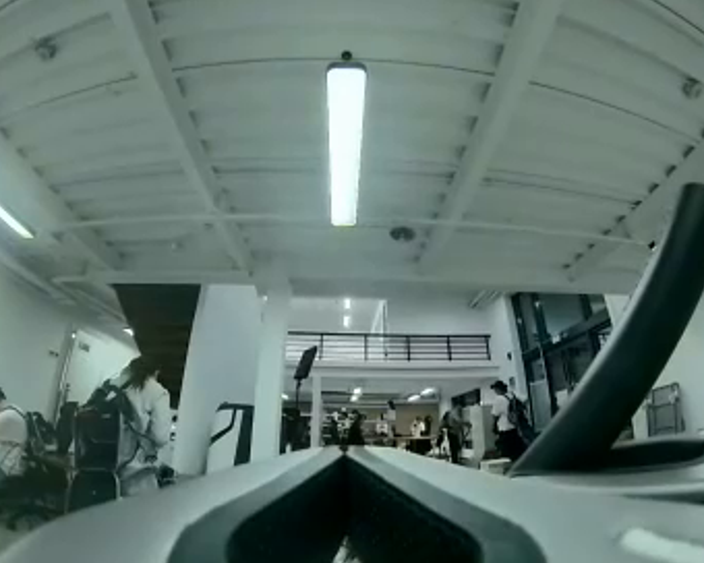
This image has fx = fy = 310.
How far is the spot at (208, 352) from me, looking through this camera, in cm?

Close to 306.1 cm.

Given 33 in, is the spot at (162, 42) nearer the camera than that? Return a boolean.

False

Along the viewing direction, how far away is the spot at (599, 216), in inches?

About 99.0 in from the camera.

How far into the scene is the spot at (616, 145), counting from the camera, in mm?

Approximately 1793 mm.

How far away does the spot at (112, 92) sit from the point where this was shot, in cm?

The depth is 144.8 cm.

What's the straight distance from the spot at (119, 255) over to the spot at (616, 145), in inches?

~190.0 in

